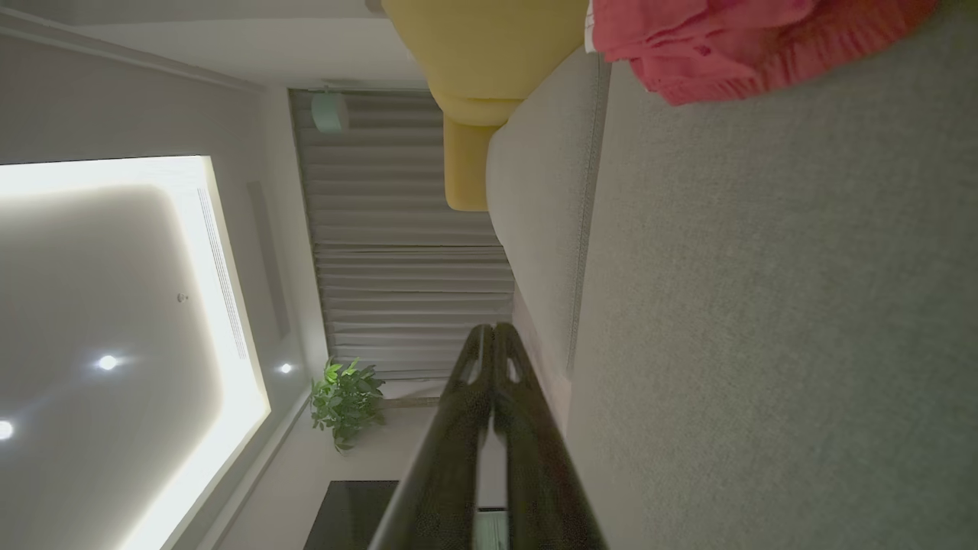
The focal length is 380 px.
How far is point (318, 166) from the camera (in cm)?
351.6
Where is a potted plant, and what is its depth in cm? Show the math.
Position in the image: (346, 402)
Endpoints: (346, 365), (346, 450)
Span in the image = 450 - 365 = 85 px
Actual span ≈ 75.0 cm
Depth = focal length * actual span / span in the image = 380 * 75.0 / 85 = 335.3 cm
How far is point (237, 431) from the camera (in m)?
2.997
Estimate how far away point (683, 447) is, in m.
0.198
